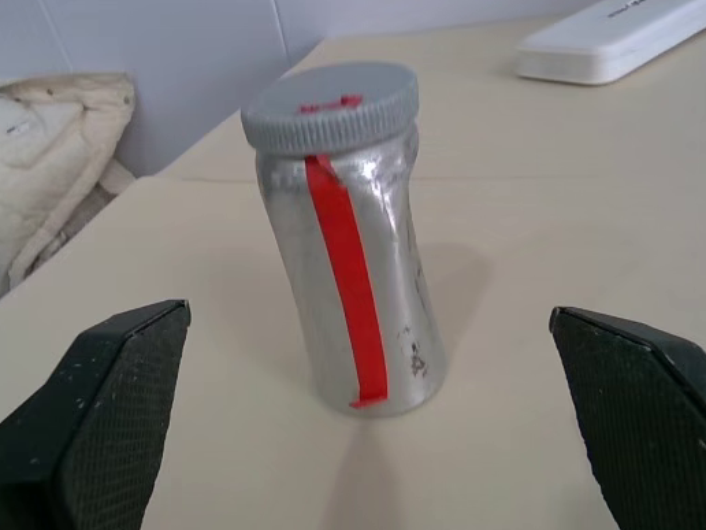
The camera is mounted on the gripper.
Pixel (411, 80) sits 14.1 centimetres from the camera.
As for pixel (300, 418) and pixel (330, 95), the farther away is pixel (300, 418).
The extra depth of pixel (639, 14) over pixel (394, 496) is 23.1 centimetres.
